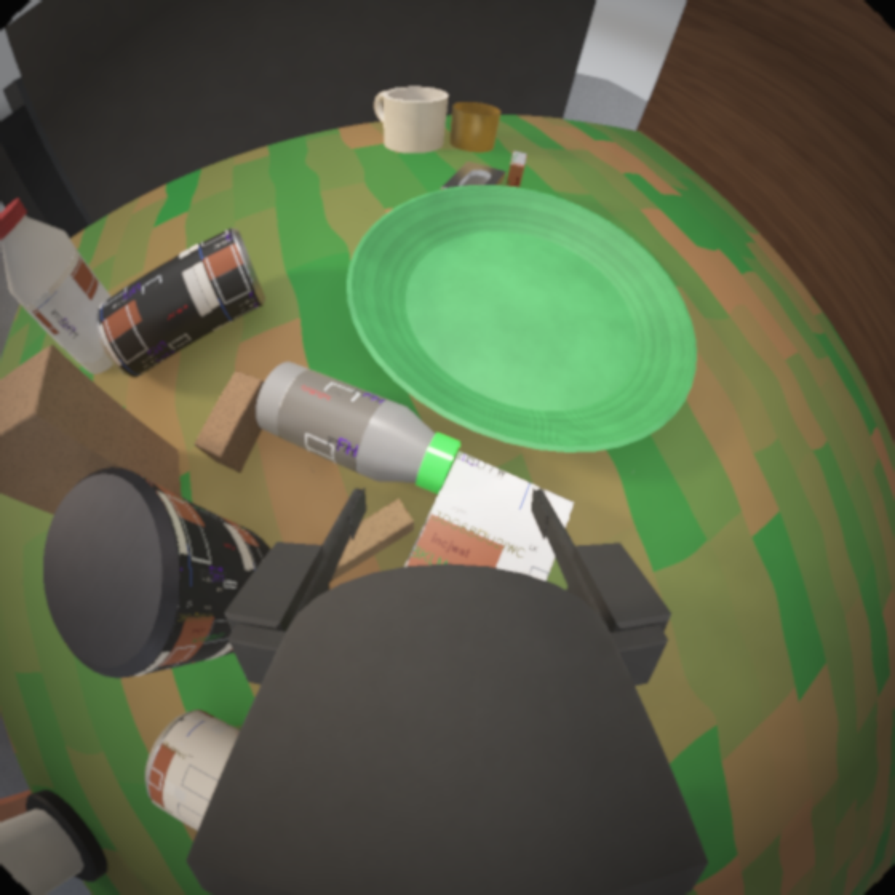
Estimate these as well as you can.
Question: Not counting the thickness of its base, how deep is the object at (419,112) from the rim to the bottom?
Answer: Roughly 0.066 m

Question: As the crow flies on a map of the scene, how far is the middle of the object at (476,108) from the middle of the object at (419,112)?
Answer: Roughly 0.076 m

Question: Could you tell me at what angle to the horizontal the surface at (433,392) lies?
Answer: Roughly 39°

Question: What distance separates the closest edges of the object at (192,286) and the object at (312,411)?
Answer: Roughly 0.070 m

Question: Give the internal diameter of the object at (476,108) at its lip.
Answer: Roughly 0.057 m

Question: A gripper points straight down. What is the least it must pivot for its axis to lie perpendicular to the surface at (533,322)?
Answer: Roughly 0°

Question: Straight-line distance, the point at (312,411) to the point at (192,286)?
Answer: Roughly 0.131 m

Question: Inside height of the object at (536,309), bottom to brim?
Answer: Roughly 0.029 m

